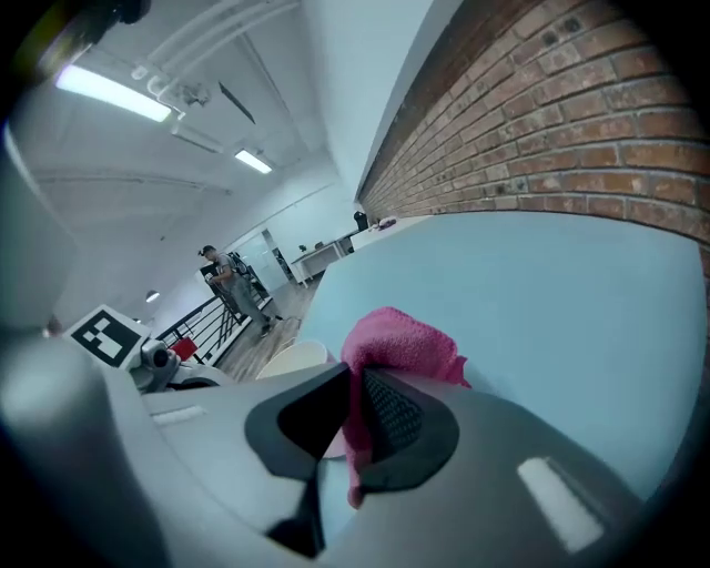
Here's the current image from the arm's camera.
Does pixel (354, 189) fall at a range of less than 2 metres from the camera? no
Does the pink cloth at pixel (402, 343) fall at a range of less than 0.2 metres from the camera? yes
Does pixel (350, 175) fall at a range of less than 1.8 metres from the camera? no
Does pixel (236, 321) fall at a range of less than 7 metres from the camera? yes
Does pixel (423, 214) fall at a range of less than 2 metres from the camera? yes
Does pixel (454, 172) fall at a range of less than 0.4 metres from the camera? no
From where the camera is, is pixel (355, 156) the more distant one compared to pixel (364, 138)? yes
